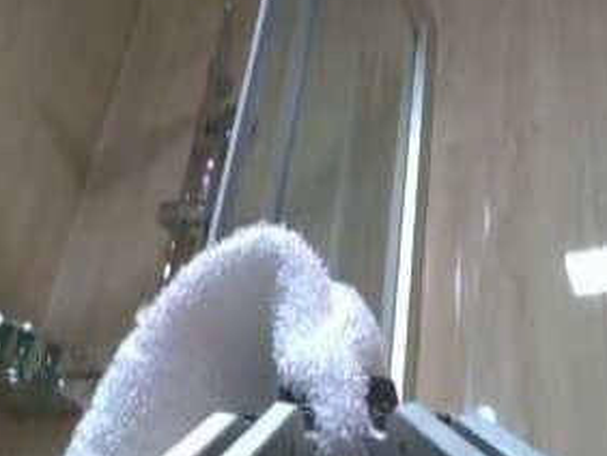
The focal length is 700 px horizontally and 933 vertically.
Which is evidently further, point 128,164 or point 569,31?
point 128,164

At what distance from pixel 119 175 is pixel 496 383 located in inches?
38.56

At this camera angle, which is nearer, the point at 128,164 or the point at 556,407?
the point at 556,407

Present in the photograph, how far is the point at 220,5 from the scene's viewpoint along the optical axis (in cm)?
171.8

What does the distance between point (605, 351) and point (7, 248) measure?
116.1cm

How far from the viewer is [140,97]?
1740mm

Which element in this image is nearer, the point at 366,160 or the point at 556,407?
the point at 556,407

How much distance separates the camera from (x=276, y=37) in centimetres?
88.1

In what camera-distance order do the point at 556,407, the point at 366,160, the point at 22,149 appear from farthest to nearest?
the point at 22,149, the point at 366,160, the point at 556,407

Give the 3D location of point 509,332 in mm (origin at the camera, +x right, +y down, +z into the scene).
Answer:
(309, 116, 1052)

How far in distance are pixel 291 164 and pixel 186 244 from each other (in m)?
0.596

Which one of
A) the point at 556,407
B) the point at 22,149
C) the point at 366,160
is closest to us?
the point at 556,407

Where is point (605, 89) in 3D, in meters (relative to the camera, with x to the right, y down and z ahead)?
(0.499, -0.172, 1.137)

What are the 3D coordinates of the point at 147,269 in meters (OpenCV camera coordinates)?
(-0.326, 0.065, 1.465)

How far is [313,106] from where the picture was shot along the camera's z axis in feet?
3.090

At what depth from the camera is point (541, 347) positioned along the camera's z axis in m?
1.021

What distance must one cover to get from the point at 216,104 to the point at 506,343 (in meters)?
0.787

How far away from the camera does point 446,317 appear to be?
1107 mm

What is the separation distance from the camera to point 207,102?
5.138 feet

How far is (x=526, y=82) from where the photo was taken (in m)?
1.217

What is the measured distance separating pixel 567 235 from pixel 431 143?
0.285 meters

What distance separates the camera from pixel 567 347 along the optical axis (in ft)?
3.290

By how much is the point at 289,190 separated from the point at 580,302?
47.0 cm
